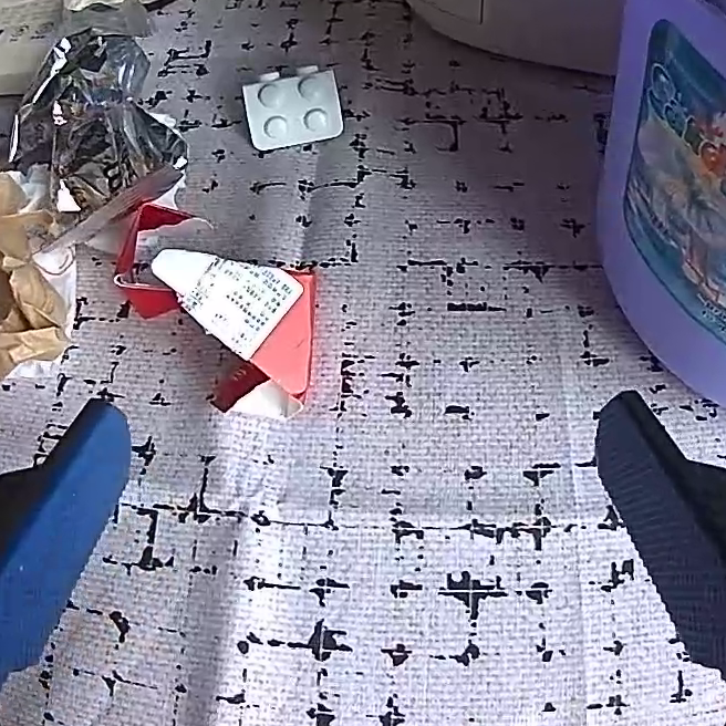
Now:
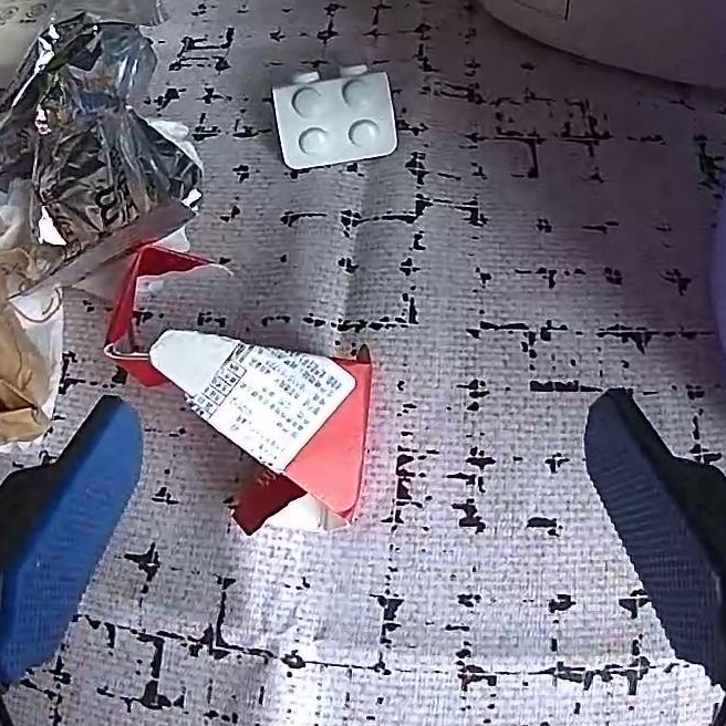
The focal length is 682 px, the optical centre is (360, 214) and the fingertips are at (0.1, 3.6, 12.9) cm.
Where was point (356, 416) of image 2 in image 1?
[305, 318]
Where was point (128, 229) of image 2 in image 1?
[131, 190]
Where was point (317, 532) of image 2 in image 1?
[279, 420]
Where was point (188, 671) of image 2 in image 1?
[177, 535]
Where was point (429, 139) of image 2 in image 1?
[370, 124]
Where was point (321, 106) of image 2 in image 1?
[281, 98]
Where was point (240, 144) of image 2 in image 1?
[218, 133]
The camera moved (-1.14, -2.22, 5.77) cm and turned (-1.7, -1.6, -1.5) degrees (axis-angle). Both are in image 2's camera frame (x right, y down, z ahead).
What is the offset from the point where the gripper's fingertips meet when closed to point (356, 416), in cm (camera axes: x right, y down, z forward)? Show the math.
Same point in image 1: (305, 318)
Lens distortion: small
Corrected for the turn = (305, 318) rotated by (1.7, 1.6, 1.5) degrees = (322, 296)
Disparity in y = 296 - 416 = -120 px
Pixels from centre = 296 - 214 = 82 px
Depth = (focal length * move down - pixels from centre * move ahead) / disparity = (682 * (-2.22) - 82 * 5.77) / (-120) = (-1514.04 - 473.14) / (-120) = -1987.18 / (-120) = 16.6 cm
Right of the camera ~ -0.1 cm
Down from the camera ~ 5.1 cm
From the fingertips = (right, down, depth) - fingertips = (-0.1, 5.1, 16.6) - (0.1, 3.6, 12.9) = (-0.2, 1.5, 3.7) cm
If I closed now, would that point be between the fingertips? no
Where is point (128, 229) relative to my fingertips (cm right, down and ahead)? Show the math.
Same point in image 1: (131, 190)
Lens distortion: small
Corrected for the turn = (131, 190) rotated by (1.7, 1.6, 1.5) degrees = (153, 164)
Disparity in y = 164 - 229 = -65 px
Pixels from centre = 164 - 214 = -50 px
Depth = (focal length * move down - pixels from centre * move ahead) / disparity = (682 * (-2.22) - (-50) * 5.77) / (-65) = (-1514.04 - (-288.5)) / (-65) = -1225.54 / (-65) = 18.9 cm
Right of the camera ~ -6.6 cm
Down from the camera ~ 0.4 cm
From the fingertips = (right, down, depth) - fingertips = (-6.6, 0.4, 18.9) - (0.1, 3.6, 12.9) = (-6.7, -3.2, 6.0) cm
If I closed now, would that point be between the fingertips? no
